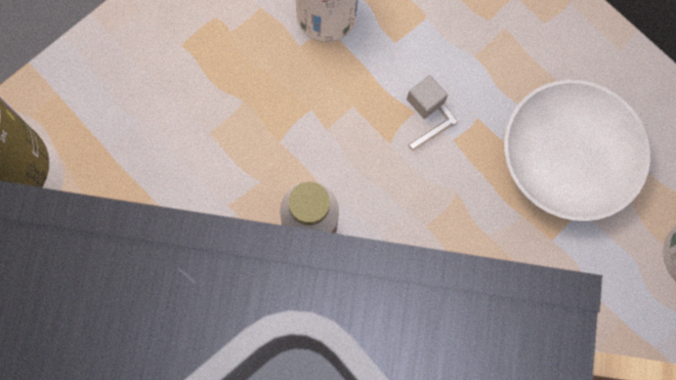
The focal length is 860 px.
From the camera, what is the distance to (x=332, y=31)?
730 mm

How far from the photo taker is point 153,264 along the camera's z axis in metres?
0.263

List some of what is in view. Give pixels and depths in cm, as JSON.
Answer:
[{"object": "bowl", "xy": [577, 149], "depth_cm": 73.1}, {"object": "block", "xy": [427, 97], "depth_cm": 71.9}, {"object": "bottle", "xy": [310, 207], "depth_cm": 62.2}]

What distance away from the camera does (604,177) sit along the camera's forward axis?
0.725m

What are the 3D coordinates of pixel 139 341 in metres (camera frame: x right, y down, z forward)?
(-0.059, 0.045, 0.257)

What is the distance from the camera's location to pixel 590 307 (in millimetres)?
262

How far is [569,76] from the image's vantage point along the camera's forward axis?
752mm

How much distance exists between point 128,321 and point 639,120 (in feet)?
1.852

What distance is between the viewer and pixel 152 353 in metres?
0.256

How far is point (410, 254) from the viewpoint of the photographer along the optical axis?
0.868ft

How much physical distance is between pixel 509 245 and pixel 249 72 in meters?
0.266

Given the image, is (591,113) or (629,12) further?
(629,12)

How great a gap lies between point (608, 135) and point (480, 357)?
1.707 ft

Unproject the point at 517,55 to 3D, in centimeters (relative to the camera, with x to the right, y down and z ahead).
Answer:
(15.9, -11.9, 75.6)

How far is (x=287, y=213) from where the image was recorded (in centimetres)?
63.9

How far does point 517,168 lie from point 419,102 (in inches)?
3.87
